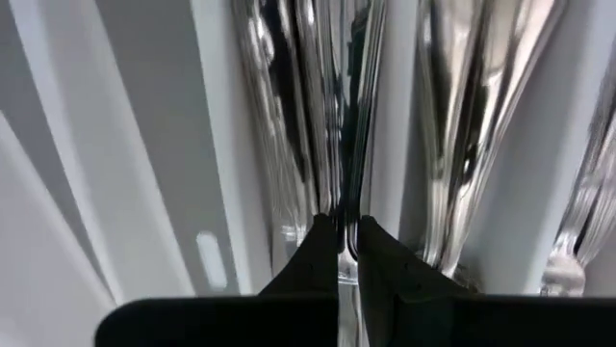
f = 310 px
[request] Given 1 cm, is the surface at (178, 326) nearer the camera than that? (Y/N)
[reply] N
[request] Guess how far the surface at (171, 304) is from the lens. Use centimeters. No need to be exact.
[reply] 3 cm
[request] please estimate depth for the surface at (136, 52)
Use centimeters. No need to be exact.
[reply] 11 cm
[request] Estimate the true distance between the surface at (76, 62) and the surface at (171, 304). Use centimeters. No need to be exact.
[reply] 12 cm
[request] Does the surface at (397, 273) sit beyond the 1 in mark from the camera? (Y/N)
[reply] Y
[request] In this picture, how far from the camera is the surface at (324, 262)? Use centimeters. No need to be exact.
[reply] 7 cm
